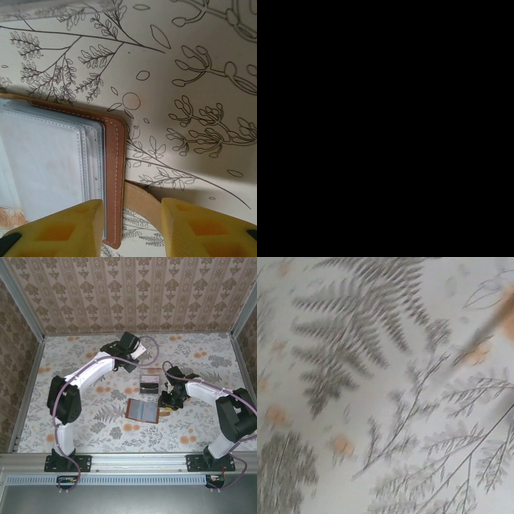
- depth to the point at column 508, row 396: 21.8 centimetres
- the bench @ column 341, row 371 behind the point at column 508, row 417 (depth): 4.3 centimetres
- depth reading for the point at column 315, row 340: 27.0 centimetres
- the flowered tablecloth @ column 294, row 371 distance to camera: 27.3 centimetres
- the bench @ column 341, row 371 ↔ the flowered tablecloth @ column 294, row 371 distance: 3.8 centimetres
- the point at column 497, row 484 / the point at column 508, row 396 distance: 5.5 centimetres
- the point at column 413, row 399 distance to camera: 23.9 centimetres
